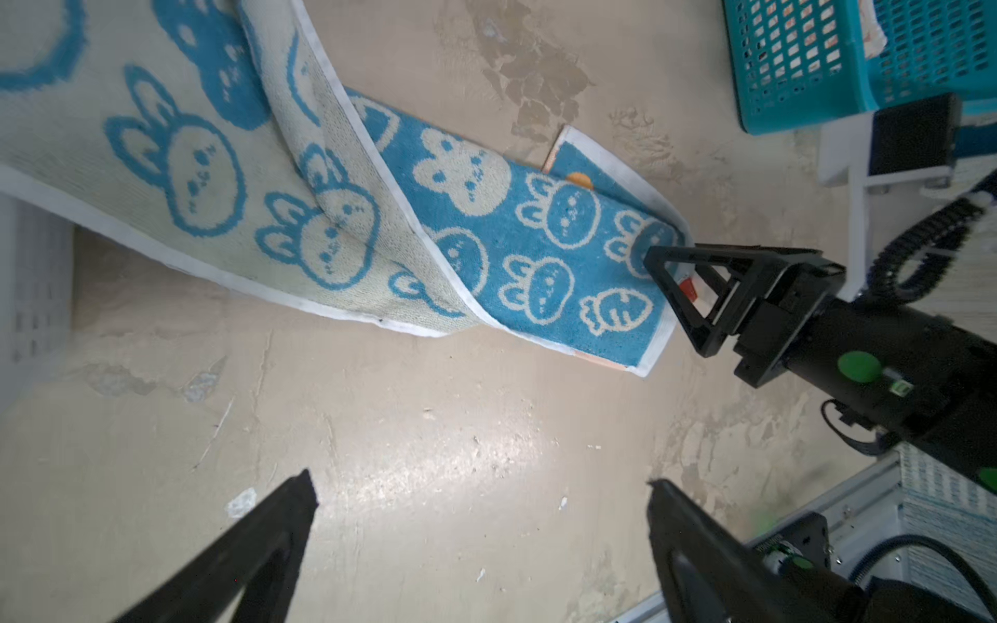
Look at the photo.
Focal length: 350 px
[request] Give the distance from the end effector fingertips to the teal basket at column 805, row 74. Answer in centimetres. Roughly is fine.
[reply] 43cm
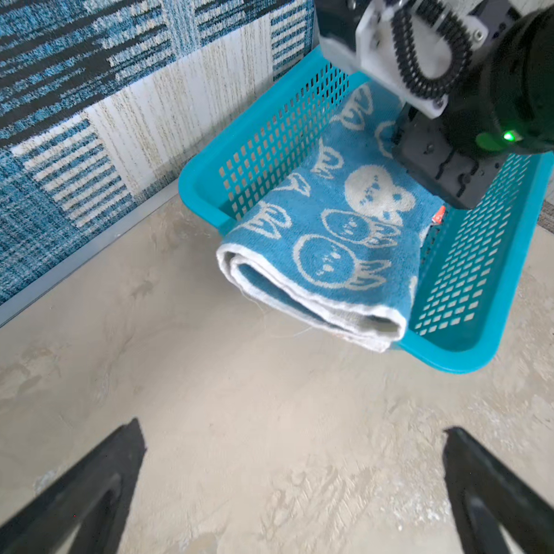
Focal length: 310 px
[request] Give the distance from the end effector fingertips to the towel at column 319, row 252. Answer in centimetres. Roughly is fine.
[reply] 15cm
